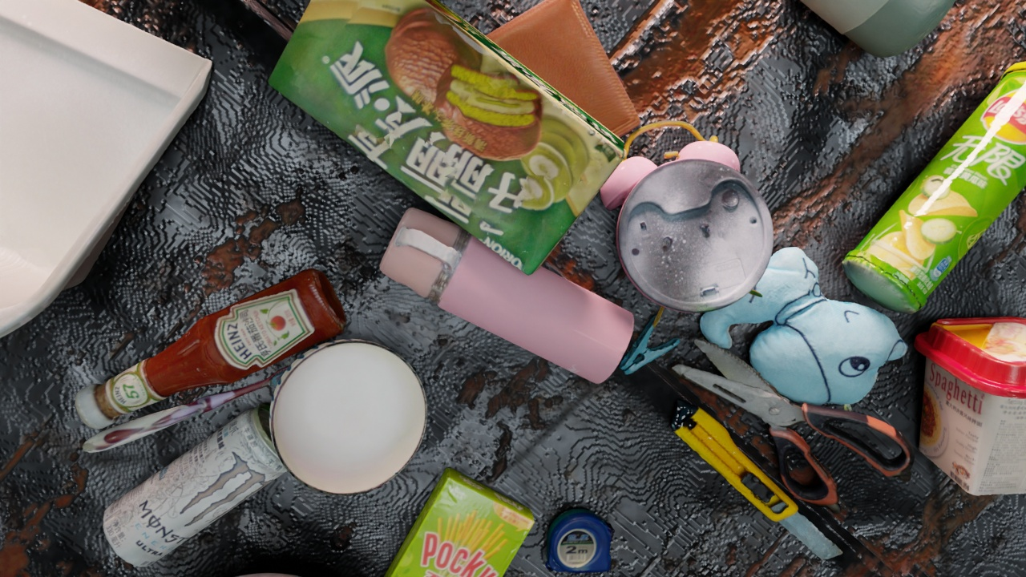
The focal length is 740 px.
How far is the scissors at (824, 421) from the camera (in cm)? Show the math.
Edge pixels: (672, 367), (903, 471)
Real span across the line of sight: about 21.6 cm
Span in the image = sqrt((903 - 672)^2 + (471 - 367)^2) = 253 px
Distance from the camera = focal length * real span / span in the image = 740 * 21.6 / 253 = 63.2 cm
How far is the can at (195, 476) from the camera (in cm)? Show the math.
Edge pixels: (111, 548), (270, 438)
Real span across the line of sight: about 15.2 cm
Span in the image = sqrt((270 - 111)^2 + (548 - 438)^2) = 193 px
Distance from the camera = focal length * real span / span in the image = 740 * 15.2 / 193 = 58.3 cm
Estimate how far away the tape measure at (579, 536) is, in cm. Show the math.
Edge pixels: (546, 539), (612, 539)
Real span across the line of sight: about 5.7 cm
Span in the image = 612 - 546 = 66 px
Distance from the camera = focal length * real span / span in the image = 740 * 5.7 / 66 = 63.9 cm
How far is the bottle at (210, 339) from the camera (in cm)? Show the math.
Edge pixels: (79, 416), (337, 294)
Real span across the line of sight: about 21.9 cm
Span in the image = sqrt((337 - 79)^2 + (416 - 294)^2) = 285 px
Distance from the camera = focal length * real span / span in the image = 740 * 21.9 / 285 = 56.9 cm
